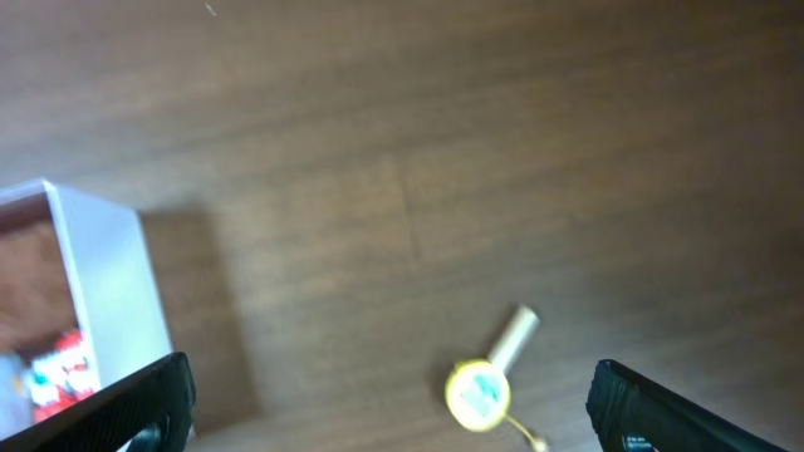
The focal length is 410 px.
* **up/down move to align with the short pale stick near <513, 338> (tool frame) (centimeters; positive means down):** 14.4
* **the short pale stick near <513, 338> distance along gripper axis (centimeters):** 18.4
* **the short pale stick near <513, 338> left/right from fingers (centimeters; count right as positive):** 9.0
